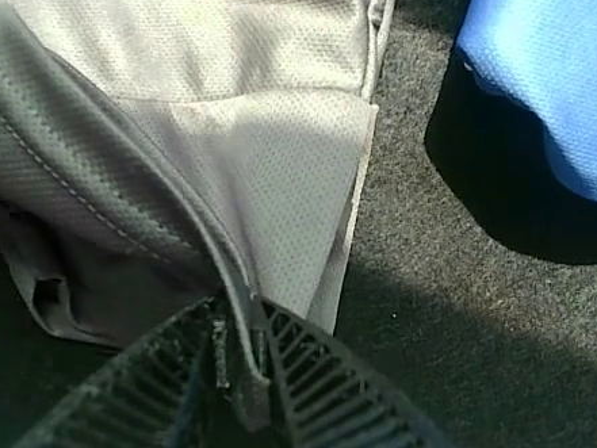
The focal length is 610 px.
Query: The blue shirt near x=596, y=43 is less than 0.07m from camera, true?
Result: no
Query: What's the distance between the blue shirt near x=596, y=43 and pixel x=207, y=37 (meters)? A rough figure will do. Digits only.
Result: 0.11
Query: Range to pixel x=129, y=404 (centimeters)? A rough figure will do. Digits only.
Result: 10
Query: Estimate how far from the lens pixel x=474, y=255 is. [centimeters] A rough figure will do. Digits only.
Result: 23
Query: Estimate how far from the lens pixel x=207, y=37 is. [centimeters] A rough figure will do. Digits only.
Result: 18
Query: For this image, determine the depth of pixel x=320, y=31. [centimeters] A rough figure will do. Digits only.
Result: 19
